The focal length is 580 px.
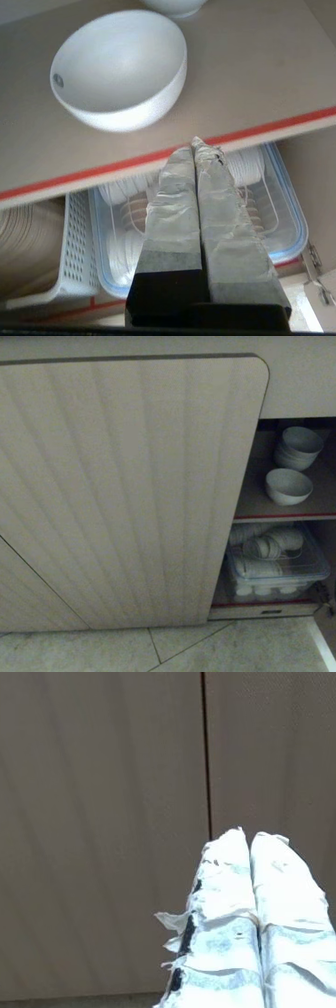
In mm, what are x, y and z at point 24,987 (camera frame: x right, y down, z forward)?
(-170, 175, 680)

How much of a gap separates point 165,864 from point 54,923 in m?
0.144

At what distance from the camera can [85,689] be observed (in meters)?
0.356

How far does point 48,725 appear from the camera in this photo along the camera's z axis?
37.7 cm

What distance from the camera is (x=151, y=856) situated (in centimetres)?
48.7

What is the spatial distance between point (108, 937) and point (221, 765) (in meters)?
0.261

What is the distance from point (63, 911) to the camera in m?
0.551

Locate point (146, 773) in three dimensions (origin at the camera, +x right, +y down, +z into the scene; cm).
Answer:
(-1.4, -4.6, 41.2)

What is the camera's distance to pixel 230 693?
360 mm

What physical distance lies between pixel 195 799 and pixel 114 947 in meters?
0.241

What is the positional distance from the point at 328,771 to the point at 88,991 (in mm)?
423

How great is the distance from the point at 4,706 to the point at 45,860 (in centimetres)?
15.6

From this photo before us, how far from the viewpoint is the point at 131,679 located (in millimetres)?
352

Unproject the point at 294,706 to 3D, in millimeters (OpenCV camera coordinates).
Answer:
(80, -84, 368)

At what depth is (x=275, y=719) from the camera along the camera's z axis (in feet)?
1.230

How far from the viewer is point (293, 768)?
0.409 m

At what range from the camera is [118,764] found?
40.4 centimetres

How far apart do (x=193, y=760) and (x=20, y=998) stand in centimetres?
43.8
